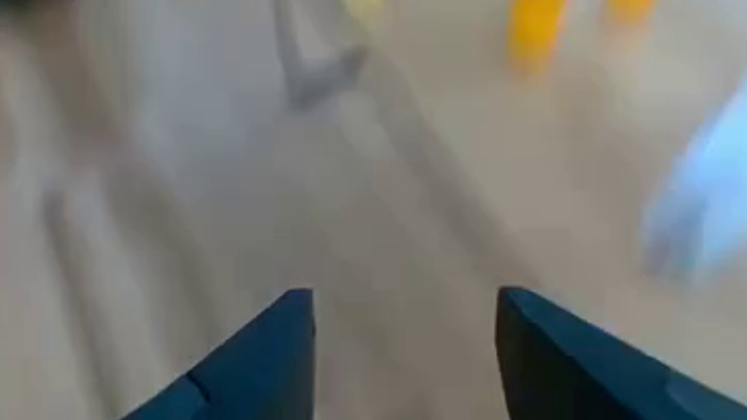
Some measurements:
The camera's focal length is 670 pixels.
1. To nudge the white bottle seen at [719, 197] with the gripper, which way should the gripper head, right or left, from the camera's view?
Right.
2. Suppose a camera move to centre the white bottle seen at [719, 197] is too small. Which side of centre will the white bottle seen at [719, 197] still be on, left or right?
Right.
